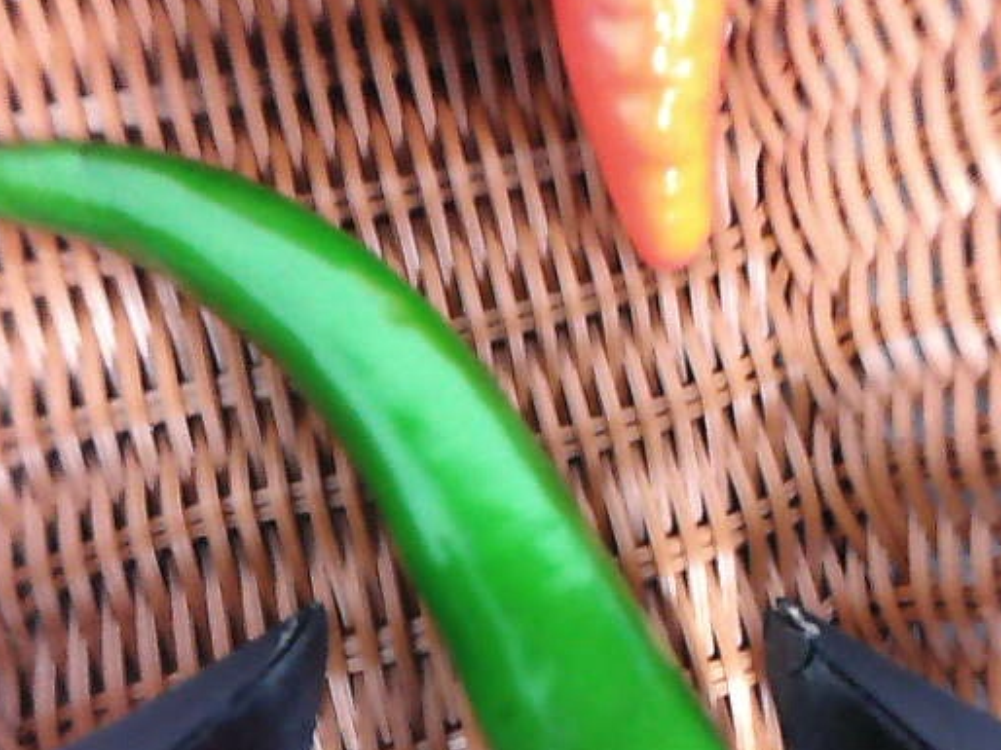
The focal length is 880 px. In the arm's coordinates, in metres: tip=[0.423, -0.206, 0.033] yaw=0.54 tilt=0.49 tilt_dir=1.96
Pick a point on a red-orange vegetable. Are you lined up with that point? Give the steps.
Red-orange vegetable: pixel (649, 102)
Where the gripper would land: (547, 631)
Error right in the image ≈ 0.015 m
Error up in the image ≈ 0.077 m
Image right, in the arm's axes = (cos(yaw), sin(yaw)) = (cos(0.54), sin(0.54)) = (0.858, 0.514)
Image up, in the arm's axes = (-sin(yaw), cos(yaw)) = (-0.514, 0.858)
Move = error right * image right + error up * image up = 0.015 * (0.858, 0.514) + 0.077 * (-0.514, 0.858) = (-0.027, 0.074) m
New position = tip + move = (0.423, -0.206) + (-0.027, 0.074) = (0.396, -0.132) m
Length of the move = sqrt((-0.027)^2 + 0.074^2) = 0.079 m
Lined up (within 0.02 m)? 0.079 >= 0.02, so no
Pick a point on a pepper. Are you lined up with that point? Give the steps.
Pepper: pixel (478, 550)
Where the gripper would land: (547, 631)
Error right in the image ≈ -0.010 m
Error up in the image ≈ 0.012 m
Image right, in the arm's axes = (cos(yaw), sin(yaw)) = (cos(0.54), sin(0.54)) = (0.858, 0.514)
Image up, in the arm's axes = (-sin(yaw), cos(yaw)) = (-0.514, 0.858)
Move = error right * image right + error up * image up = -0.010 * (0.858, 0.514) + 0.012 * (-0.514, 0.858) = (-0.015, 0.005) m
New position = tip + move = (0.423, -0.206) + (-0.015, 0.005) = (0.408, -0.201) m
Length of the move = sqrt((-0.015)^2 + 0.005^2) = 0.016 m
Lined up (within 0.02 m)? 0.016 < 0.02, so yes
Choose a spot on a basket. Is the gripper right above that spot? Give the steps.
Basket: pixel (924, 375)
Where the gripper would land: (547, 631)
Error right in the image ≈ 0.060 m
Error up in the image ≈ 0.040 m
Image right, in the arm's axes = (cos(yaw), sin(yaw)) = (cos(0.54), sin(0.54)) = (0.858, 0.514)
Image up, in the arm's axes = (-sin(yaw), cos(yaw)) = (-0.514, 0.858)
Move = error right * image right + error up * image up = 0.060 * (0.858, 0.514) + 0.040 * (-0.514, 0.858) = (0.031, 0.065) m
New position = tip + move = (0.423, -0.206) + (0.031, 0.065) = (0.454, -0.141) m
Length of the move = sqrt(0.031^2 + 0.065^2) = 0.072 m
Lined up (within 0.02 m)? 0.072 >= 0.02, so no
